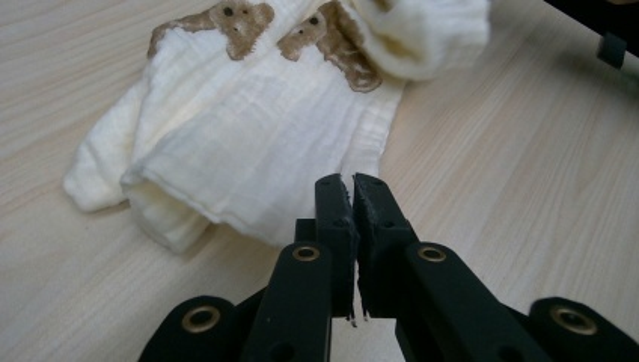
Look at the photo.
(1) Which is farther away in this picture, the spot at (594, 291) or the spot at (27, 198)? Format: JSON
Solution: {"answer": "spot at (594, 291)"}
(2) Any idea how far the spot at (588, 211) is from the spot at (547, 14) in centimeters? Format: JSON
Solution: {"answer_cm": 20.3}
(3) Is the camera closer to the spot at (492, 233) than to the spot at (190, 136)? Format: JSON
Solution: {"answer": false}
